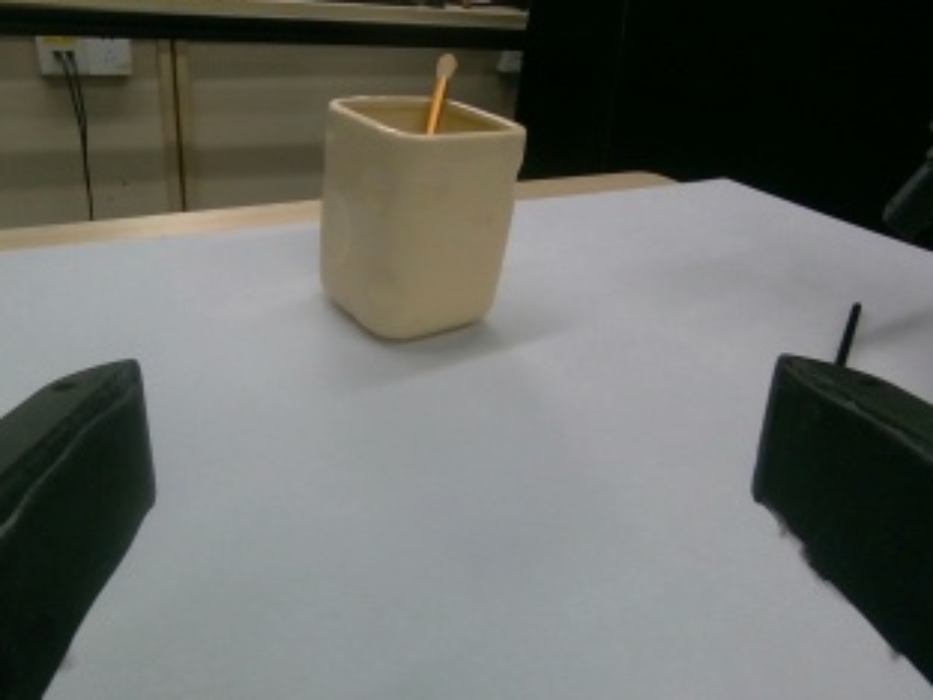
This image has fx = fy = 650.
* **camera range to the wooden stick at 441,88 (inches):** 14
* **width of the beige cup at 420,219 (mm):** 96
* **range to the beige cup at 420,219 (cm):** 30
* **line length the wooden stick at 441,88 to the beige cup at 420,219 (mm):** 102
